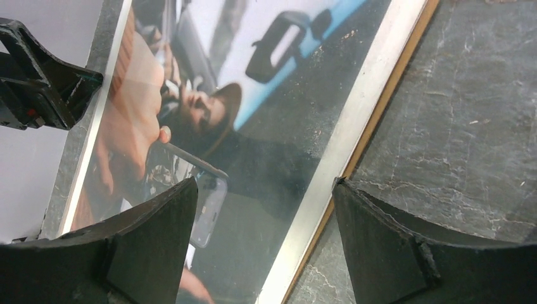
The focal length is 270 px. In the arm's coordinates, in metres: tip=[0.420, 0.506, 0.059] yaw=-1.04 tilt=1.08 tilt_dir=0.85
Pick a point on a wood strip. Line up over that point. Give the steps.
Wood strip: pixel (427, 15)
Spot straight below the gripper: (293, 183)
Gap right in the image ≈ 0.083 m
Gap up in the image ≈ 0.087 m
Image right, in the arm's axes = (cos(yaw), sin(yaw)) = (cos(-1.04), sin(-1.04)) = (0.506, -0.862)
Image up, in the arm's axes = (-sin(yaw), cos(yaw)) = (0.862, 0.506)
Move = gap right × image right + gap up × image up = 0.083 × (0.506, -0.862) + 0.087 × (0.862, 0.506) = (0.117, -0.028) m
Target = tip + move = (0.420, 0.506) + (0.117, -0.028) = (0.537, 0.478) m
Length of the move = √(0.117² + (-0.028)²) = 0.120 m
Lined up before the move (within 0.02 m)? 0.120 ≥ 0.02, so no
